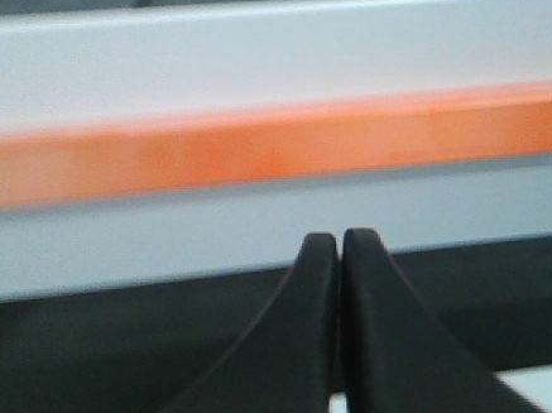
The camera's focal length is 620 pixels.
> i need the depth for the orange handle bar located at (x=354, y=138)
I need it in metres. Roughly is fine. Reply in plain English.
The orange handle bar located at (x=354, y=138) appears at a camera distance of 0.22m.
